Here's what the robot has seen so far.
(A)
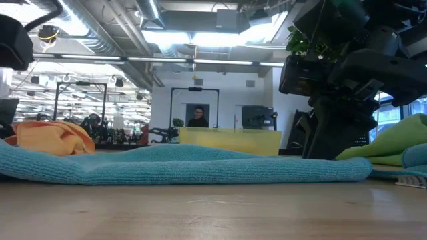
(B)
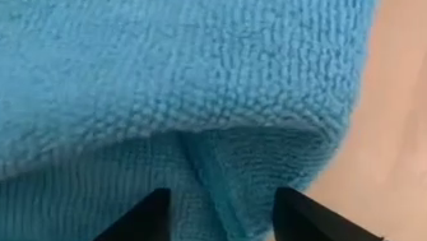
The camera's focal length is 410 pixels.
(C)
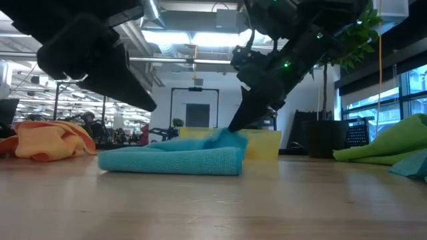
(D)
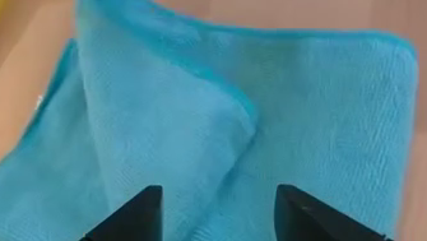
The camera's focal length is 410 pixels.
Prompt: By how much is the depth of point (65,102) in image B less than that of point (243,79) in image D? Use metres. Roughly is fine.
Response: 0.13

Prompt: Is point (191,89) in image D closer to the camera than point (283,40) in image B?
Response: No.

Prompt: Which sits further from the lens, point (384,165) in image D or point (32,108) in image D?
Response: point (32,108) in image D

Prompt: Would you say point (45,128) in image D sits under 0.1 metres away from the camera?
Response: No.

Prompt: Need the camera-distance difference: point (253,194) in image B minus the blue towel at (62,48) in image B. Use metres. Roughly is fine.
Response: 0.02

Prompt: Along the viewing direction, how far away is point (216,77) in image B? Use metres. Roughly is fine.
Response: 0.08

